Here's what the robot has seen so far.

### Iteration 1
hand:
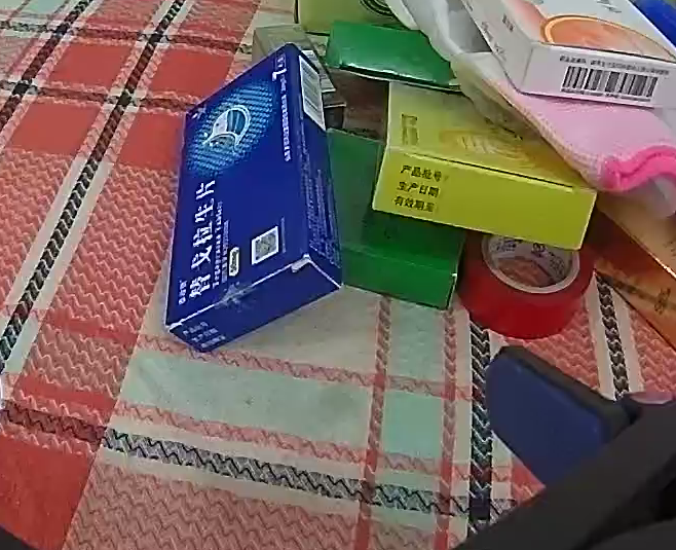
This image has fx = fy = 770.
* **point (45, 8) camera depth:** 14 in

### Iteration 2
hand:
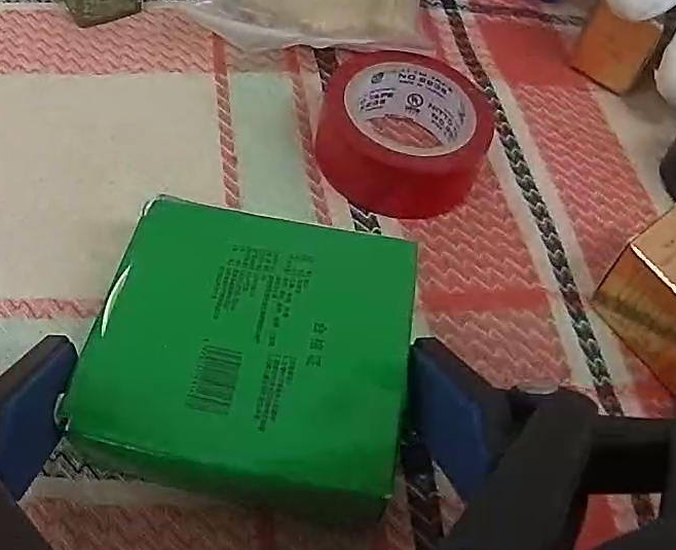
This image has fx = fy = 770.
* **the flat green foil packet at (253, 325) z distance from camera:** 6 in

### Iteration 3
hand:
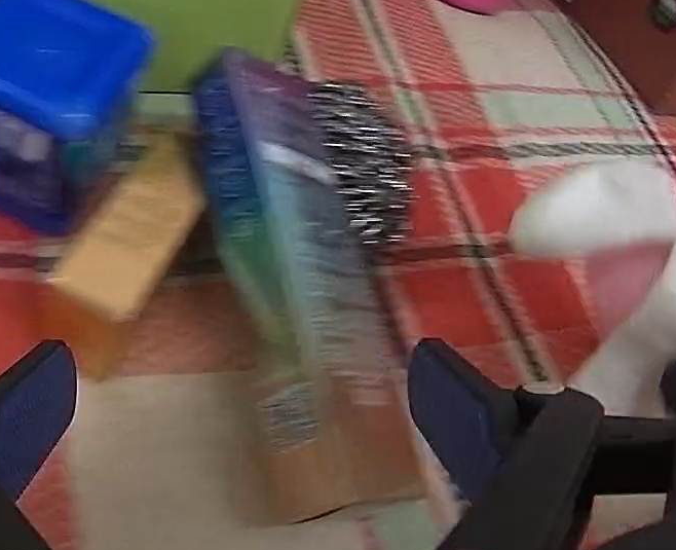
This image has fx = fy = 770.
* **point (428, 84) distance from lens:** 14 in
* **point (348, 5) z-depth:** 15 in
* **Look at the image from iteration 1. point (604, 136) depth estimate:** 9 in
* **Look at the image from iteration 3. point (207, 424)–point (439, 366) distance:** 4 in
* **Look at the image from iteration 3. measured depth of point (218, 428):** 8 in
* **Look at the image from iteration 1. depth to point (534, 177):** 9 in
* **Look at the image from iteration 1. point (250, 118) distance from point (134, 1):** 6 in
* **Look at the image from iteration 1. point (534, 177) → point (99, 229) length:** 6 in
